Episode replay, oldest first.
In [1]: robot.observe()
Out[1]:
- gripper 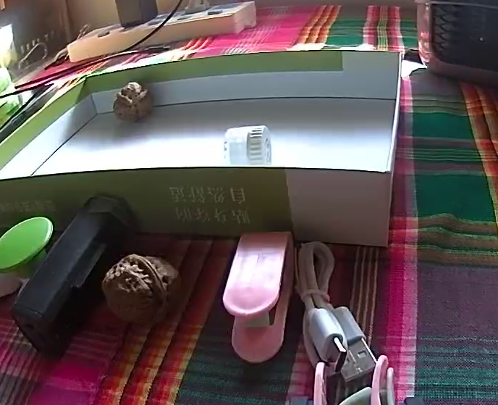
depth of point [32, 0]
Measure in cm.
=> 59.8 cm.
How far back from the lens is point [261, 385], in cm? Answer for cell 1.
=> 13.1 cm.
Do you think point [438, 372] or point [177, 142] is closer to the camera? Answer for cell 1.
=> Point [438, 372].
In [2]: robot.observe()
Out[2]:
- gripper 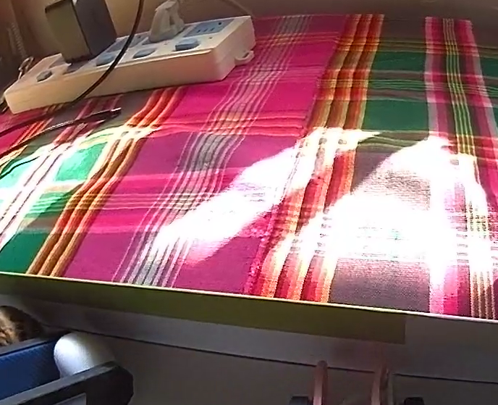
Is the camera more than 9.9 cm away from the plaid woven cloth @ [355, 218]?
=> Yes.
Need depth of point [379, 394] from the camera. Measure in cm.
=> 10.5 cm.
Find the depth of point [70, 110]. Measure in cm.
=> 36.4 cm.
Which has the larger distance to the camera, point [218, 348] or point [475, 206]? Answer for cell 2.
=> Point [475, 206].
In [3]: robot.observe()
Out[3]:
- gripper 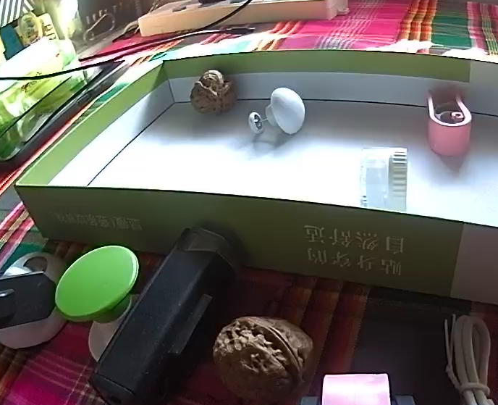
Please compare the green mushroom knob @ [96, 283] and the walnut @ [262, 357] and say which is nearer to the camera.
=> The walnut.
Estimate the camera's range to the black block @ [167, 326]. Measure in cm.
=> 12.9 cm.
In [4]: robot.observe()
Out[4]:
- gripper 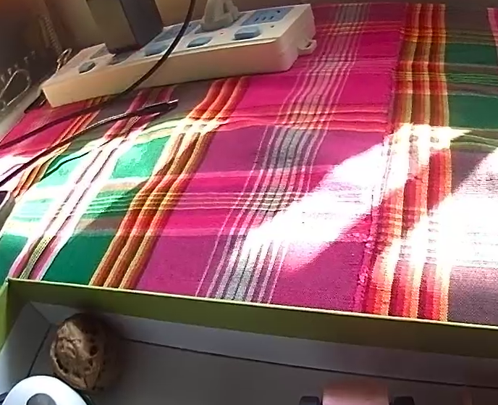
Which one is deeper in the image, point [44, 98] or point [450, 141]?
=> Point [44, 98].
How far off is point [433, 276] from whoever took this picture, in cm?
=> 14.8 cm.
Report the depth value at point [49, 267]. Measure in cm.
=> 22.3 cm.
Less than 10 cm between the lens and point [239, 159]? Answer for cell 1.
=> No.
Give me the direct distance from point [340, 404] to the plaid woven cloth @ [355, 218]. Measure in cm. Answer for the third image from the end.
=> 9.0 cm.
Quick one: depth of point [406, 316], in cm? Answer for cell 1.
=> 14.2 cm.
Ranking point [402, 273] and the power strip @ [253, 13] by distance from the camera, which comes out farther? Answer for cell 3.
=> The power strip @ [253, 13].
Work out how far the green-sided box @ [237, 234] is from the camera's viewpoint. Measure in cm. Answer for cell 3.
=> 15.9 cm.
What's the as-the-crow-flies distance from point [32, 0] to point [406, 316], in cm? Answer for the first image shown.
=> 71.7 cm.
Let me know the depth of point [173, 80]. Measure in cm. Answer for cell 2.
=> 32.8 cm.
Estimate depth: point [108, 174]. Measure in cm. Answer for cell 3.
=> 25.7 cm.
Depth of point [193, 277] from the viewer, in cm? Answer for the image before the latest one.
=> 14.2 cm.
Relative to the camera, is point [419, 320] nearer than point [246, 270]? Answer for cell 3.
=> Yes.
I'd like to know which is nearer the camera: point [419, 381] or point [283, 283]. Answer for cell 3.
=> Point [419, 381].
